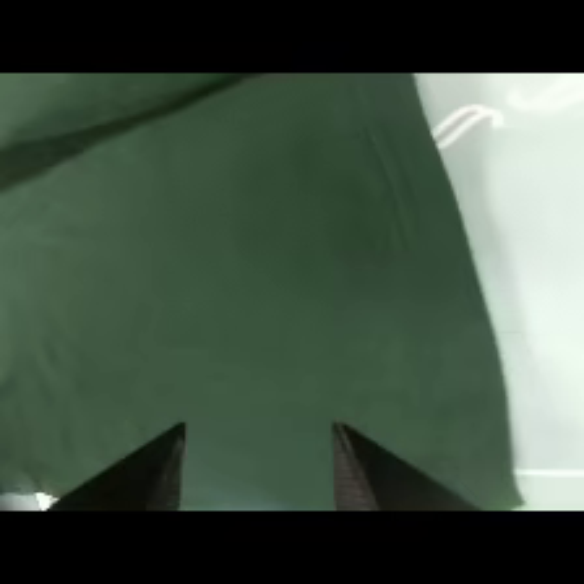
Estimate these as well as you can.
What's the distance from my viewpoint to the point at (397,295)?

8.3 in

please estimate depth for the point at (162,462)

6.3 in

Give me the direct distance from the point at (397,295) to the point at (507,277).

1.4 in

Range to the point at (100,293)?

10.1 in

For the point at (136,220) and the point at (478,374), which is farther from the camera?

the point at (136,220)

